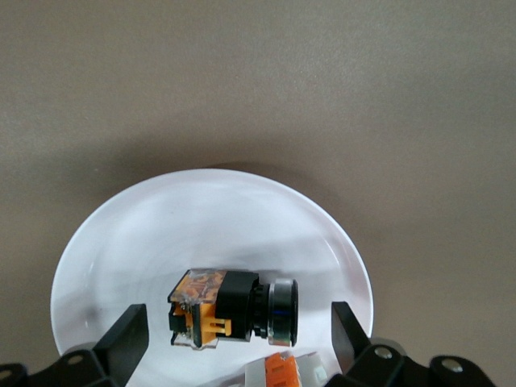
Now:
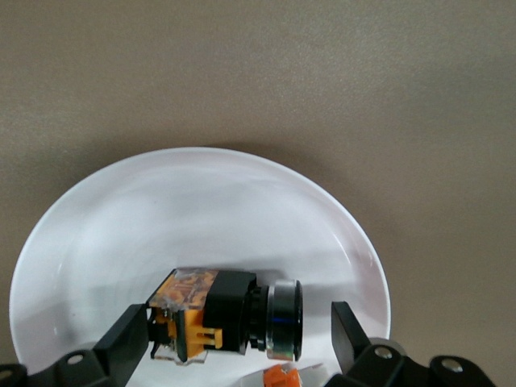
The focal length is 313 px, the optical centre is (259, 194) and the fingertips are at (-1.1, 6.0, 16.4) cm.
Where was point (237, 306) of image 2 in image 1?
[244, 300]
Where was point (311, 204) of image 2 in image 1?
[306, 215]
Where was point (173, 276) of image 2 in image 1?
[188, 276]
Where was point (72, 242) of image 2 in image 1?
[101, 247]
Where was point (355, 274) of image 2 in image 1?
[344, 273]
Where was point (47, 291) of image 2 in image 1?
[80, 288]
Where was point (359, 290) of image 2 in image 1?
[347, 287]
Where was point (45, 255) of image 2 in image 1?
[79, 258]
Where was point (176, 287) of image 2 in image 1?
[191, 285]
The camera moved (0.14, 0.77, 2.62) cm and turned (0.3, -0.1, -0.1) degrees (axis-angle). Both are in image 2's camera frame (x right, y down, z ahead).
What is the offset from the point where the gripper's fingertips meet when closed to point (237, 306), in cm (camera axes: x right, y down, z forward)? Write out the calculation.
Match in image 1: (244, 300)
Lens distortion: small
With the camera's turn undone = (244, 300) rotated by (-0.3, 0.1, 0.1) degrees = (244, 302)
Shift in x = 244 − 237 = 7 px, too small to triangulate
Estimated depth ≈ 13.2 cm
Right of the camera = (x − centre x) × depth / focal length = (237 − 259) × 13.2 / 313 = -0.9 cm
Down from the camera = (y − centre y) × depth / focal length = (306 − 194) × 13.2 / 313 = 4.7 cm
Offset = (right, down, depth) − fingertips = (-0.9, 4.7, 13.2) − (-1.1, 6.0, 16.4) = (0.2, -1.3, -3.2) cm
Would the fingertips close on that exact spot? maybe
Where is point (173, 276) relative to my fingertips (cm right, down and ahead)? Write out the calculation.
Match in image 1: (188, 276)
Lens distortion: small
With the camera's turn undone = (188, 276) rotated by (-0.3, 0.1, 0.1) degrees = (188, 278)
Shift in x = 188 − 173 = 15 px
Pixels from centre = 188 − 259 = -71 px
Depth = (focal length × move right − pixels from centre × move ahead) / shift = (313 × 0.14 − (-71) × 2.62) / 15 = (43.82 − (-186.02)) / 15 = 229.84 / 15 = 15.3 cm
Right of the camera = (x − centre x) × depth / focal length = (173 − 259) × 15.3 / 313 = -4.2 cm
Down from the camera = (y − centre y) × depth / focal length = (276 − 194) × 15.3 / 313 = 4.0 cm
Offset = (right, down, depth) − fingertips = (-4.2, 4.0, 15.3) − (-1.1, 6.0, 16.4) = (-3.1, -2.0, -1.1) cm
Would the fingertips close on that exact spot? no
